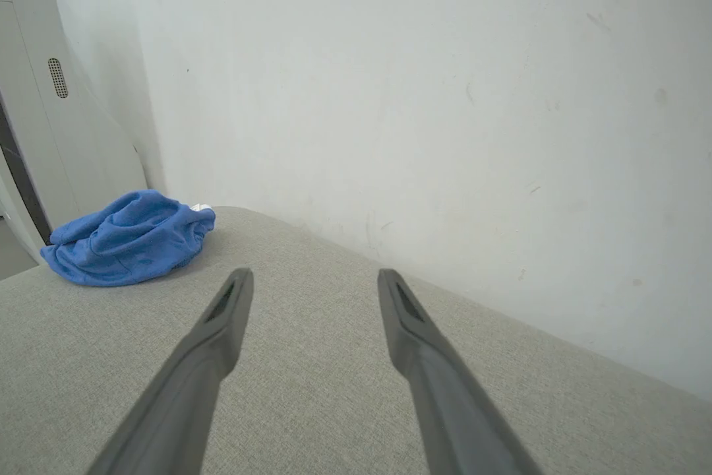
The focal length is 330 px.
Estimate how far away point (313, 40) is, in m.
0.537
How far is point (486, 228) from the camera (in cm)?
48.0
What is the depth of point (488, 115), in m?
0.424
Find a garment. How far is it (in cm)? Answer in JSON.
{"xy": [124, 239], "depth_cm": 35.1}
